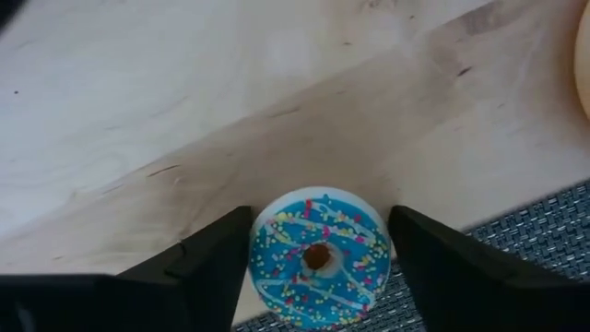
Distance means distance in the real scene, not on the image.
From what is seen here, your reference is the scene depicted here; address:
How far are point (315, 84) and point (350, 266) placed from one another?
2.34 inches

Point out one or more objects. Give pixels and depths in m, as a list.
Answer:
- blue sprinkled donut (318, 257): 0.095 m

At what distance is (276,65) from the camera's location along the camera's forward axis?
97 millimetres

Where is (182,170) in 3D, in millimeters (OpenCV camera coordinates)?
(-41, 0, 105)

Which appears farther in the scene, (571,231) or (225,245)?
(571,231)

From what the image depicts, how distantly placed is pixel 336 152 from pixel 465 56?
2.03 inches

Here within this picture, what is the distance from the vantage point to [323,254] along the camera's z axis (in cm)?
9.4

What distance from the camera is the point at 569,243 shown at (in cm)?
10.7

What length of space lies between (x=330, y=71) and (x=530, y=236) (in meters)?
0.094

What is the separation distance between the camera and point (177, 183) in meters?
0.107

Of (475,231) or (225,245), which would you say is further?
(475,231)

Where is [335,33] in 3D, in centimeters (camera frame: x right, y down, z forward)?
(1.2, -4.3, 9.5)

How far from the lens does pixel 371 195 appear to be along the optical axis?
4.16 inches

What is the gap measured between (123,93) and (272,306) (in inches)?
3.42

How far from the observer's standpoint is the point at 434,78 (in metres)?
0.097

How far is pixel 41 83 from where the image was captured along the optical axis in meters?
0.101

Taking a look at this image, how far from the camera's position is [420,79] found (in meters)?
0.097
